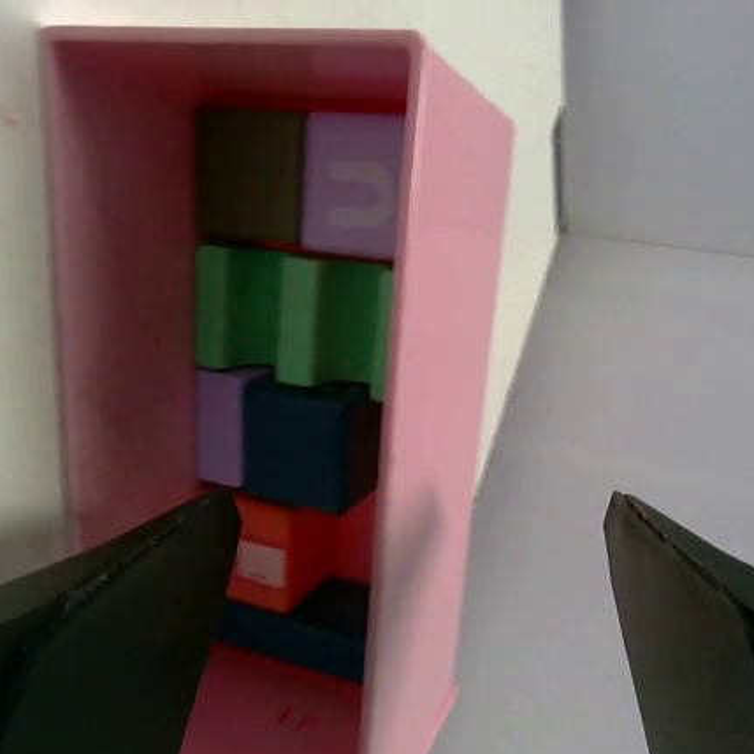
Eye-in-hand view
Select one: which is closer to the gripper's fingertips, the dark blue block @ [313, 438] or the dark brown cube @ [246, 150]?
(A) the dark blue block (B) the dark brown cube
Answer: (A)
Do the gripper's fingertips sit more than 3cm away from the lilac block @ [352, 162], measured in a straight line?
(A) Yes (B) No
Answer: (A)
